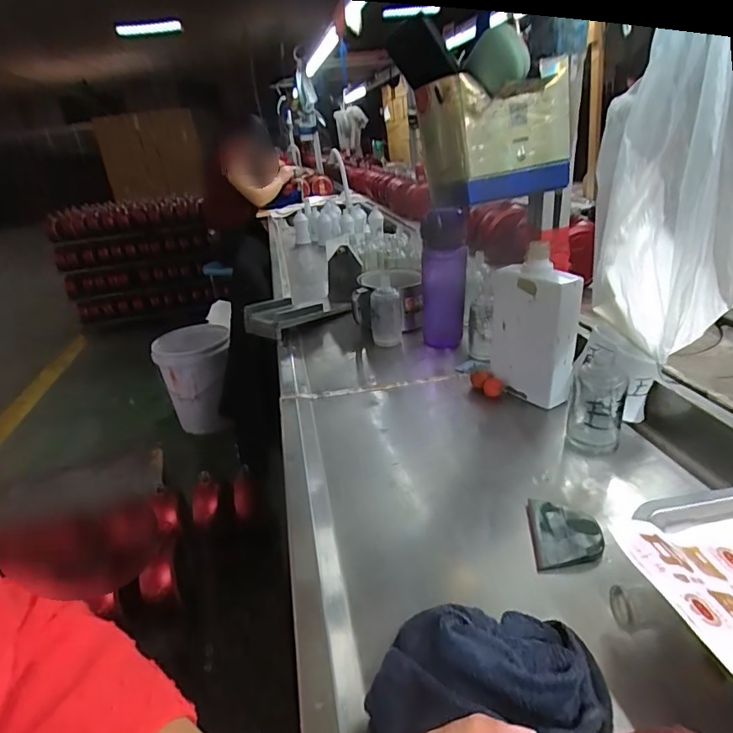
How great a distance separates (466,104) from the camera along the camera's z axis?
1.787 feet

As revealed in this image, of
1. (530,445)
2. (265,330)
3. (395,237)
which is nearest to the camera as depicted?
(530,445)

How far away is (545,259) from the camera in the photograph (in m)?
0.605

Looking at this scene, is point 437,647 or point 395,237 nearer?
point 437,647

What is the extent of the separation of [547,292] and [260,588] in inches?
32.57

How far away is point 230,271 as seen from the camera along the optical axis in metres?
2.560

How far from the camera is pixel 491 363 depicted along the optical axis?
2.312 ft

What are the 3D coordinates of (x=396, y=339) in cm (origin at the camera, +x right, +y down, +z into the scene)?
(5.4, -4.9, 86.7)

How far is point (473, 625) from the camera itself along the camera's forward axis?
0.289m

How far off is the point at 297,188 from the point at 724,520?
2673 millimetres

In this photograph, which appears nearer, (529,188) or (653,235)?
(653,235)

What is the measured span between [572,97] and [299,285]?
817mm

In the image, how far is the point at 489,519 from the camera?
72.4cm

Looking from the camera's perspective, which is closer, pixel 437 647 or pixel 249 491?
pixel 437 647

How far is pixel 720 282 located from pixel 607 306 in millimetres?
123

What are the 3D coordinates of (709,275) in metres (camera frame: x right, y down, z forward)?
(0.313, -0.083, 0.440)

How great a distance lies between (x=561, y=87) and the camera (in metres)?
0.554

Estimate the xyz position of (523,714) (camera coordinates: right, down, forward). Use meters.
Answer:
(0.084, 0.186, 0.258)

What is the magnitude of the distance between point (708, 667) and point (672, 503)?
11.0 cm

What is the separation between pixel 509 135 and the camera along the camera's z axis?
557 millimetres

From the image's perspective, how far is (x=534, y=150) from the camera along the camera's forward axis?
1.888 ft

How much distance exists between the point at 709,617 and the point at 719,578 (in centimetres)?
6.2

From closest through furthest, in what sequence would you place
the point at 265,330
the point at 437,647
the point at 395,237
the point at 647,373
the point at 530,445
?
1. the point at 437,647
2. the point at 647,373
3. the point at 530,445
4. the point at 265,330
5. the point at 395,237
